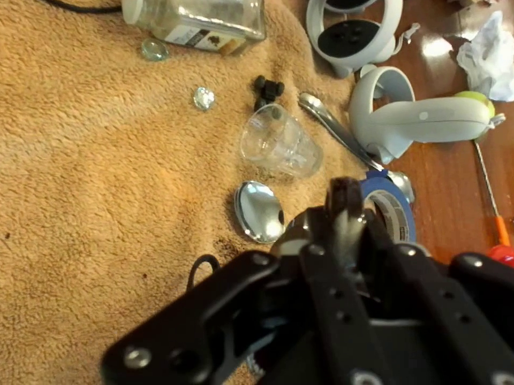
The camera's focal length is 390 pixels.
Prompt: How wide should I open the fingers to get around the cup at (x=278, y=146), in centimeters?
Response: About 4.8 cm across.

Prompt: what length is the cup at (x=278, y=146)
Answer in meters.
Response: Maybe 0.072 m.

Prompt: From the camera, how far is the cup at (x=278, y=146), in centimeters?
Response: Roughly 32.9 cm.

